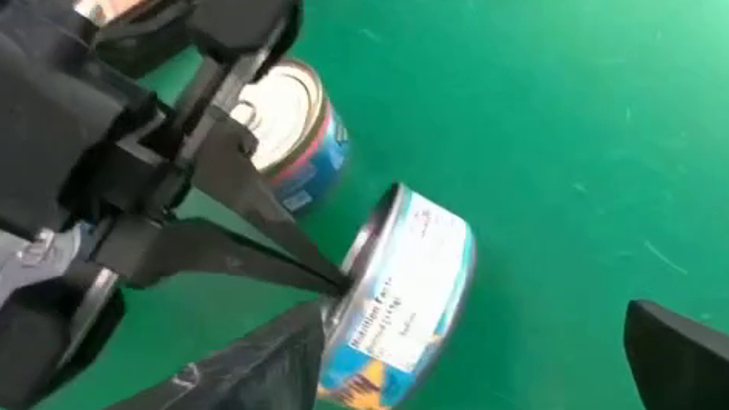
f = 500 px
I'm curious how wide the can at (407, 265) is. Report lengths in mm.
39 millimeters
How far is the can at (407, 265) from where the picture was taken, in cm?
It's 17.8 centimeters away.
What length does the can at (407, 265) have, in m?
My estimate is 0.081 meters.
